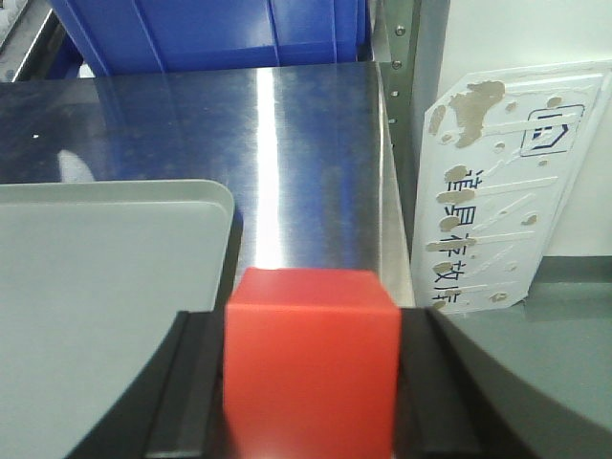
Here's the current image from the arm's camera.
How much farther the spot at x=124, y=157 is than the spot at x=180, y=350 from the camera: 13.7 in.
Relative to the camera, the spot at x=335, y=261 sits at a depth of 13.3 in.
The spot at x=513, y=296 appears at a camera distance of 45.5 in.
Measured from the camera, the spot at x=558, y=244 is 42.3 in away.
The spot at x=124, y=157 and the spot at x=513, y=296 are 39.5 in apart.
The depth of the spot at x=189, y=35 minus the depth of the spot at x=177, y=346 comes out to 16.9 in.
